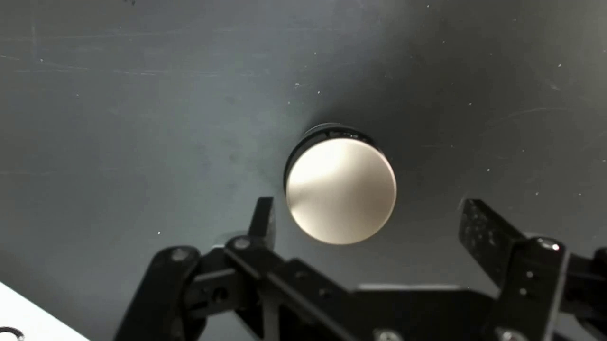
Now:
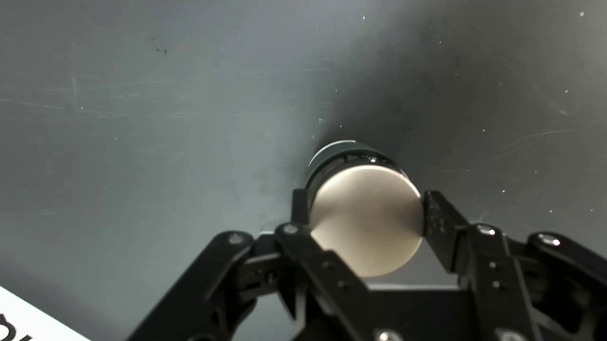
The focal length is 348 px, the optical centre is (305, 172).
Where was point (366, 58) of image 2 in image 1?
[348, 19]
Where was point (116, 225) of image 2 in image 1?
[77, 189]
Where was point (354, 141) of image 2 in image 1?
[332, 108]
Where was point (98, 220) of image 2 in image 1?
[58, 183]
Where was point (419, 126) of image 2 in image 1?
[402, 96]
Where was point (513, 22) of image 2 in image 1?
out of view
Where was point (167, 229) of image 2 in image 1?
[131, 196]
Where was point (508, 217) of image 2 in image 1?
[491, 198]
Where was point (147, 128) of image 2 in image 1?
[112, 85]
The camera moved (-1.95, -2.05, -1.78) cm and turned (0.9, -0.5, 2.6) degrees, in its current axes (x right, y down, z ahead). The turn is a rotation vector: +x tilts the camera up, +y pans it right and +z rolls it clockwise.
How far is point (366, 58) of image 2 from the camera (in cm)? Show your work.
Same point in image 1: (348, 19)
Lens distortion: small
Without the rotation = (348, 19) rotated by (-0.9, 0.5, -2.6) degrees = (344, 23)
Shift in y = 23 - 58 = -35 px
Pixels from centre = 23 - 172 = -149 px
Depth = (focal length · move down - pixels from centre · move ahead) / shift = (348 · (-2.05) - (-149) · (-1.78)) / (-35) = (-713.4 - 265.22) / (-35) = -978.62 / (-35) = 28.0 cm
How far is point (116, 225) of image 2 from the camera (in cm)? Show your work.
Same point in image 1: (77, 189)
Lens distortion: small
Without the rotation = (77, 189) rotated by (-0.9, 0.5, -2.6) degrees = (82, 205)
Shift in x = 82 - 116 = -34 px
Pixels from centre = 82 - 305 = -223 px
Depth = (focal length · move right - pixels from centre · move ahead) / shift = (348 · (-1.95) - (-223) · (-1.78)) / (-34) = (-678.6 - 396.94) / (-34) = -1075.54 / (-34) = 31.6 cm
